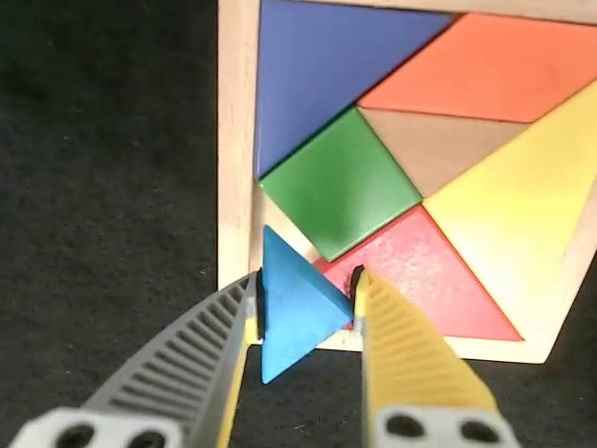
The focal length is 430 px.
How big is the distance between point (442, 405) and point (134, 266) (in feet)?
0.363

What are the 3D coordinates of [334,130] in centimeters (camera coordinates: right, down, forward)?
(1.0, -2.7, 12.6)

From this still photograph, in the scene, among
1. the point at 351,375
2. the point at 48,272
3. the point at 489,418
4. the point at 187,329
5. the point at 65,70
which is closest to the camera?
the point at 489,418

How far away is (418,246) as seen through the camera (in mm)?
143

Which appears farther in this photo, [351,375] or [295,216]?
[351,375]

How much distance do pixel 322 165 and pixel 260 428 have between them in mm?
120

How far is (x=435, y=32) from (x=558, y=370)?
13.7 cm

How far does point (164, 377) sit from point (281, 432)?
11.9cm

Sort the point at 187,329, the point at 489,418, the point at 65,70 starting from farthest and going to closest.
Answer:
1. the point at 65,70
2. the point at 187,329
3. the point at 489,418

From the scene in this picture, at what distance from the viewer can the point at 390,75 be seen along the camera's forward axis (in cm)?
11.9

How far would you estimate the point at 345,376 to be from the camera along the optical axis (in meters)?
0.173

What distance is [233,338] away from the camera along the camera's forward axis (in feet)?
0.325

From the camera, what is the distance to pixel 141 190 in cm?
13.8

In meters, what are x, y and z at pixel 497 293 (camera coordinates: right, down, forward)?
(0.068, 0.024, 0.152)

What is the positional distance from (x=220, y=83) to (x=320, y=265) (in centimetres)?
6.6

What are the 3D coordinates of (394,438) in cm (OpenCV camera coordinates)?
(1.6, 3.5, 7.2)

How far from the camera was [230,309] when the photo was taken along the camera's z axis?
0.110m

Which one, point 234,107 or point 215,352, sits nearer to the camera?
point 215,352

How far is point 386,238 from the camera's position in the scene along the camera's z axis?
0.142 m

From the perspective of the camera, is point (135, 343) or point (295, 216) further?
point (135, 343)

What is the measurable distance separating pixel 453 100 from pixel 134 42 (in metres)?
0.090

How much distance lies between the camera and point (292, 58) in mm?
115

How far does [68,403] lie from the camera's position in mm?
181
